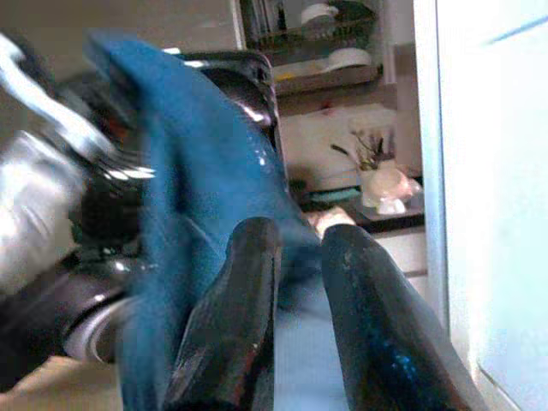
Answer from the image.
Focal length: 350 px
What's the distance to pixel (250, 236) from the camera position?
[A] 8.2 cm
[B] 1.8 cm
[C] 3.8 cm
A
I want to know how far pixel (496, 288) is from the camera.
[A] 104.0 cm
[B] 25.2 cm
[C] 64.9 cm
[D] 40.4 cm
B
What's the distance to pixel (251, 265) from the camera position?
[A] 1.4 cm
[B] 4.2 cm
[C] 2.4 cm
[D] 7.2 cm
D
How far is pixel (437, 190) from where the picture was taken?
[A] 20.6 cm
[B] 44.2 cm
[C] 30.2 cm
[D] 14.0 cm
C
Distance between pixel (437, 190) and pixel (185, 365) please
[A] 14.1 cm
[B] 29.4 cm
B
